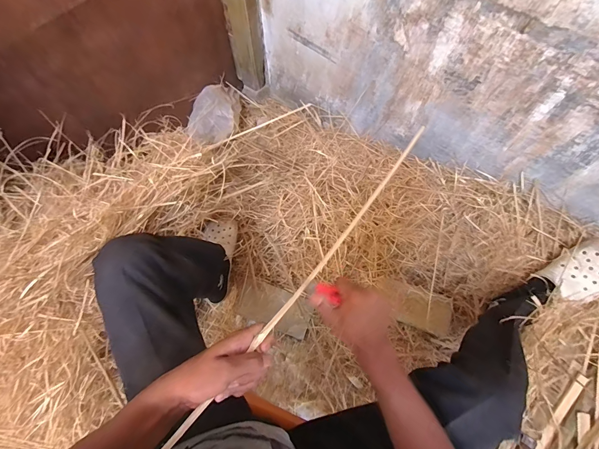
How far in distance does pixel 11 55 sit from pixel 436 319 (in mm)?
1183

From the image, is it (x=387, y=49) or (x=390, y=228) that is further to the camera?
(x=390, y=228)

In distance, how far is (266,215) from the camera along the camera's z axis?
0.965 metres

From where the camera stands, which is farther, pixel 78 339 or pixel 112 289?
pixel 78 339

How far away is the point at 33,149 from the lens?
724 mm

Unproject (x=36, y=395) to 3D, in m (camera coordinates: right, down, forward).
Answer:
(-0.487, 0.318, 0.565)

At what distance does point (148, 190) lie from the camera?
0.700 m

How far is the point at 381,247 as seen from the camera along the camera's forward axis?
2.942 feet

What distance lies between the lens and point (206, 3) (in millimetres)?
931

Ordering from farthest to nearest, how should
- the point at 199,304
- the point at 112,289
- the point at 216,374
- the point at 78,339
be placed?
the point at 199,304, the point at 78,339, the point at 112,289, the point at 216,374

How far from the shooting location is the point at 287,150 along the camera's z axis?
111.5 centimetres

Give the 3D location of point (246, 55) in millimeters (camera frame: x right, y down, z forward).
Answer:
(-184, -585, 1082)

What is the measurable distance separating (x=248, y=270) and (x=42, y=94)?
0.675 m

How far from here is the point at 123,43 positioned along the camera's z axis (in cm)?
80.3

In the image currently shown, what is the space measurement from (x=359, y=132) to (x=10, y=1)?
87.4 cm

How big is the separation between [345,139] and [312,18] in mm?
351

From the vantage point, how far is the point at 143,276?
0.473m

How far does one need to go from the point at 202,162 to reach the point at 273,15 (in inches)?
20.54

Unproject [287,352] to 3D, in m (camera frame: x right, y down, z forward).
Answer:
(-0.032, 0.357, 0.851)

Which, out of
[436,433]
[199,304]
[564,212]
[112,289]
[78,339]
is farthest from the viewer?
[199,304]

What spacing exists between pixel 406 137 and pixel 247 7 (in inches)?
24.30

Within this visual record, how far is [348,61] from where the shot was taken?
874 millimetres

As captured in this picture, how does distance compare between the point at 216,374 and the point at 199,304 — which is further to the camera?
the point at 199,304
